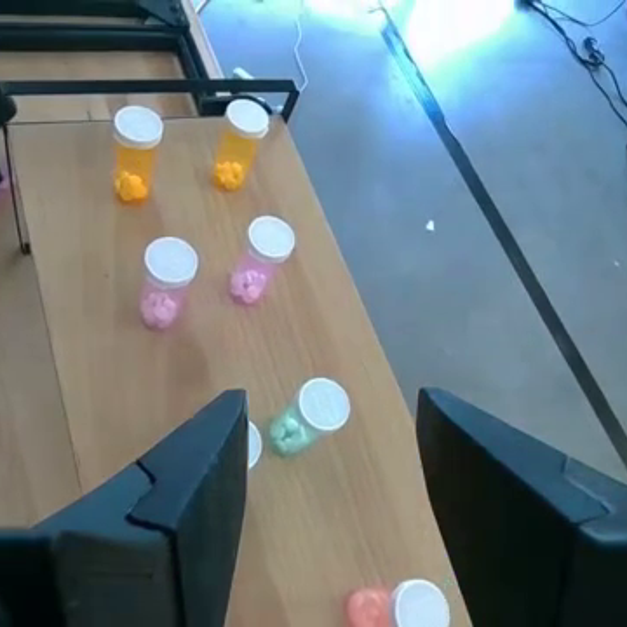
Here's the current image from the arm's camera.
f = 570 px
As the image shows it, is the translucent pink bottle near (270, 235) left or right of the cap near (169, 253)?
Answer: right
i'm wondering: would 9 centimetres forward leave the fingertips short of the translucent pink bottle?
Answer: Yes.
